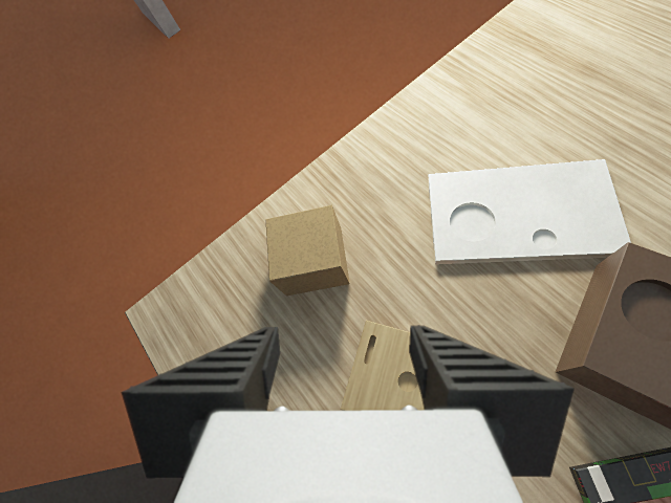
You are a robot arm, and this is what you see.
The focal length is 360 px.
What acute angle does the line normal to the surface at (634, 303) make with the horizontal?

Around 90°

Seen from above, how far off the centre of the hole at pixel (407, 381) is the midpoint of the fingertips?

Around 1.0 inches

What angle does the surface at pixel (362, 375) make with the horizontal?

Around 0°

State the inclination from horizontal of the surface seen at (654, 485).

Around 0°

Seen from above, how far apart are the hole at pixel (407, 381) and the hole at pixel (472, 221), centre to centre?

Around 6.3 inches

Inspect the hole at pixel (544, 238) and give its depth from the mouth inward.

Around 0.2 inches

